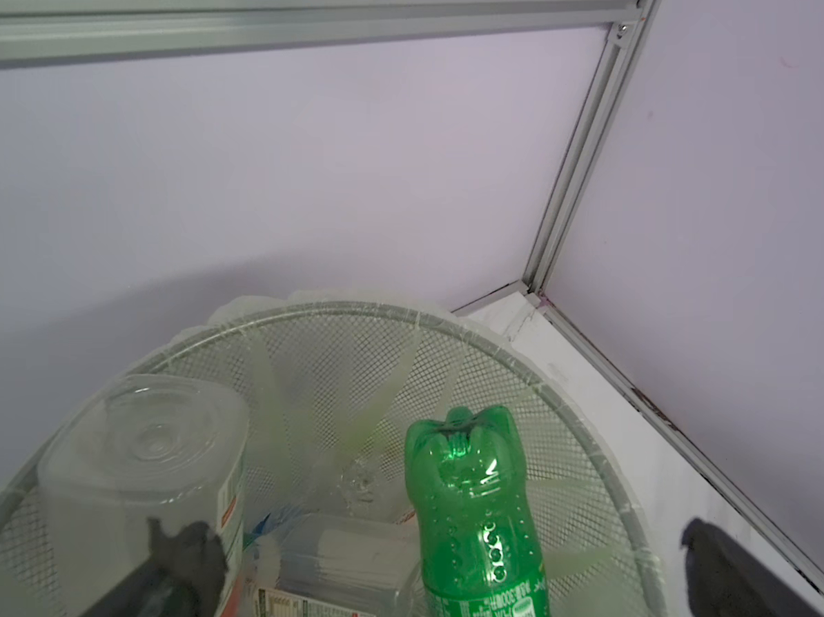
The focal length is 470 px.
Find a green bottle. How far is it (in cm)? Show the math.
Position in the image: (465, 470)
Edge pixels: (422, 551), (535, 531)
Size in the image = √((535 − 422)² + (551 − 531)²) = 115 px
Physical size ≈ 5.5 cm
Depth = focal length × physical size / size in the image = 470 × 5.5 / 115 = 22.5 cm
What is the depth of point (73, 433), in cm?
17.5
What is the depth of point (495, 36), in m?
0.431
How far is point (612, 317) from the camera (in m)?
0.694
